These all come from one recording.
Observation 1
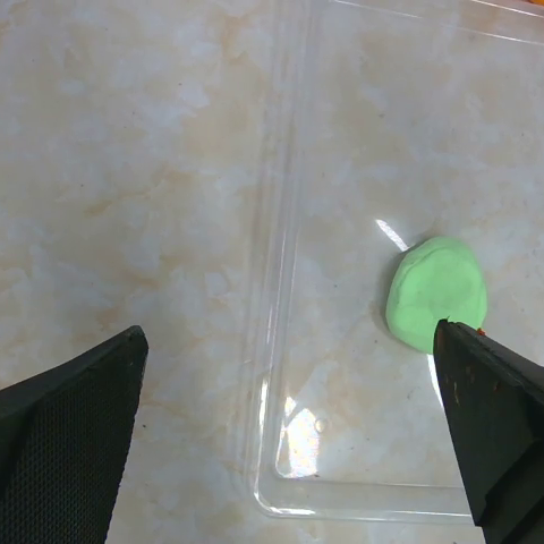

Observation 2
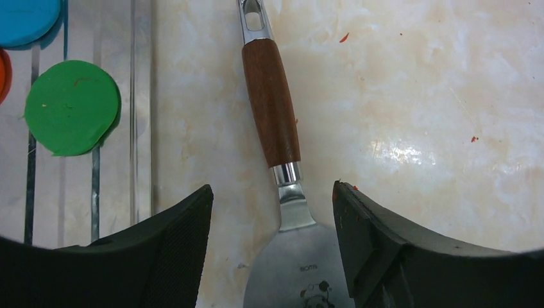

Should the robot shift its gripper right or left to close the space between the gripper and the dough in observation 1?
Right.
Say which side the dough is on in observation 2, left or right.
Left.
